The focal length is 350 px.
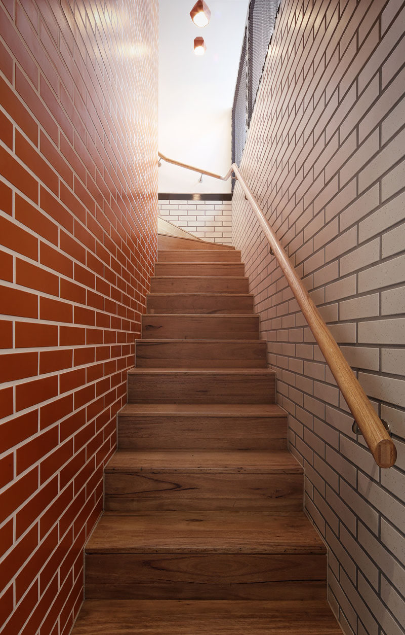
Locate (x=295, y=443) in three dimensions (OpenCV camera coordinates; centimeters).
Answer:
(43, 58, 161)

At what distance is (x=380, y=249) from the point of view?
2.94 ft

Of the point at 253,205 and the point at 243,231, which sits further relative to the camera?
the point at 243,231

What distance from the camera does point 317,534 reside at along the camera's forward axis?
1.30m

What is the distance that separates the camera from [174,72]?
434 centimetres

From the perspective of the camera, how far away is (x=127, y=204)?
2.03 meters

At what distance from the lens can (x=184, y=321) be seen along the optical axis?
253cm

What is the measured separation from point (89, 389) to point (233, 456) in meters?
0.77

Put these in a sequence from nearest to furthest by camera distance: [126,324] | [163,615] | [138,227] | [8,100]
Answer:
[8,100] → [163,615] → [126,324] → [138,227]

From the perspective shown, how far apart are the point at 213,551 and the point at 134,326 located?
4.40ft

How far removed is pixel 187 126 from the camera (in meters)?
4.61

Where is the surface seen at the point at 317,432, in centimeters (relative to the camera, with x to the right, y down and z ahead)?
(44, 44, 133)

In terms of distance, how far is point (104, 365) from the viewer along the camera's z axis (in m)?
1.47

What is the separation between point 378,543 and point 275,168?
1.83 metres

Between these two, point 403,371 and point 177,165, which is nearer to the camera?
point 403,371

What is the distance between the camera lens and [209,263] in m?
3.25

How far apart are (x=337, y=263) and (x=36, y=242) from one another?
905 millimetres

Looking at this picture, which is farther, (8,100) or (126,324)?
(126,324)

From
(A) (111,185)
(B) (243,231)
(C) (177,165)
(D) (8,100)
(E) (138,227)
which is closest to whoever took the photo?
(D) (8,100)

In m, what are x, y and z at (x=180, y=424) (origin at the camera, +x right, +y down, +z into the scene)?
(-0.11, 0.53, 1.74)

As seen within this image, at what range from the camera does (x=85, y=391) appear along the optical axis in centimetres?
122

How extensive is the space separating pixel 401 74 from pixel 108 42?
135cm

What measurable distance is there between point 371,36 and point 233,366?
1737 mm
